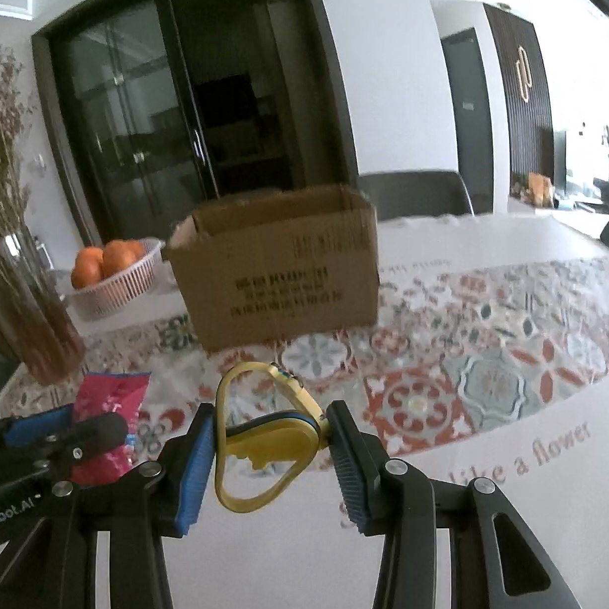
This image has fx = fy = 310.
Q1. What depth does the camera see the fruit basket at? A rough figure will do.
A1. 21 in

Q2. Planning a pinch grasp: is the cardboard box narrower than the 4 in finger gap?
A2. no

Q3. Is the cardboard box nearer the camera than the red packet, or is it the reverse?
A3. the red packet

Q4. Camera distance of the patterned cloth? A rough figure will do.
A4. 12 in

